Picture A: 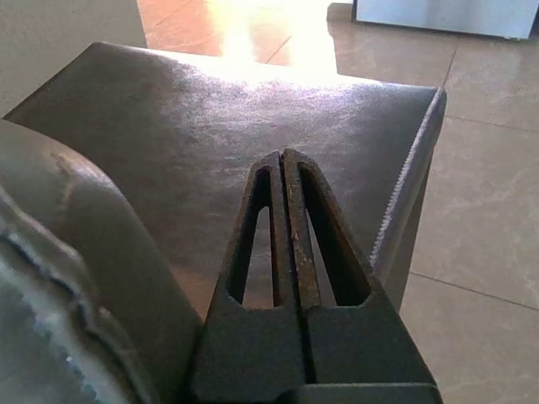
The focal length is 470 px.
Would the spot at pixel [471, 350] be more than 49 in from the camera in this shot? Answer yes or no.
No.
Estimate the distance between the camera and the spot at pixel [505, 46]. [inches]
Somewhere near 69.4 in.
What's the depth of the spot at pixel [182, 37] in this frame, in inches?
Around 76.6 in.
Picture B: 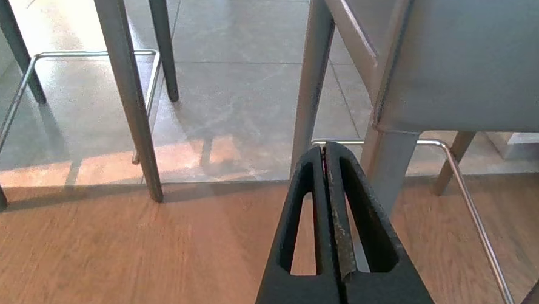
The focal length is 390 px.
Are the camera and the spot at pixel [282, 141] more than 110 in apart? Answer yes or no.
No.
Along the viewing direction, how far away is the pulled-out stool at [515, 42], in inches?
It's 11.1 in away.
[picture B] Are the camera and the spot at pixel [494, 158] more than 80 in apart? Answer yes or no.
No.
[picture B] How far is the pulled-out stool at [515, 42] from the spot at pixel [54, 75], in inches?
Best guess: 55.5 in.
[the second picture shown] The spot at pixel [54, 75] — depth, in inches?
Close to 53.3 in.
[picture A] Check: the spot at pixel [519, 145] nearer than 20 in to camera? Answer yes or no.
No.
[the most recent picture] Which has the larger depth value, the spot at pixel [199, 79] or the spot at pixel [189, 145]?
Probably the spot at pixel [199, 79].
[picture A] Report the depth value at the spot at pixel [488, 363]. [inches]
I'd estimate 34.0 in.
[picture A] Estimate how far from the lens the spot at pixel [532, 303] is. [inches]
It's 37.5 in away.
